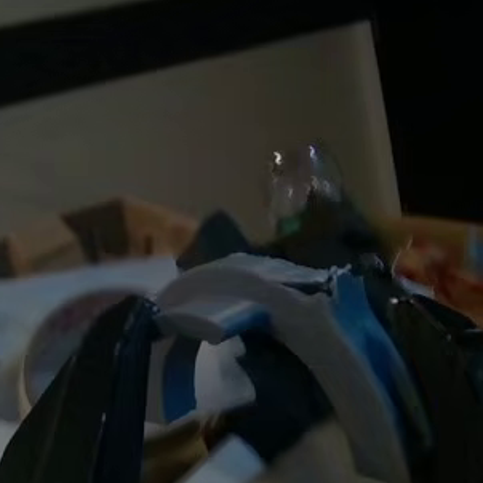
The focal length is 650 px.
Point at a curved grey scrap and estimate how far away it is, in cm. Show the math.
Position in the image: (242, 291)
Opposite edges: (205, 265), (426, 423)
Span in pixels = sqrt((426 - 205)**2 + (423 - 265)**2) = 272 px
Real span ~ 4.2 cm
Distance = focal length * real span / span in pixels = 650 * 4.2 / 272 = 10.0 cm
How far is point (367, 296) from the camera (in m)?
0.099
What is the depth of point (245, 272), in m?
0.103
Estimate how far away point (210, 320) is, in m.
0.100
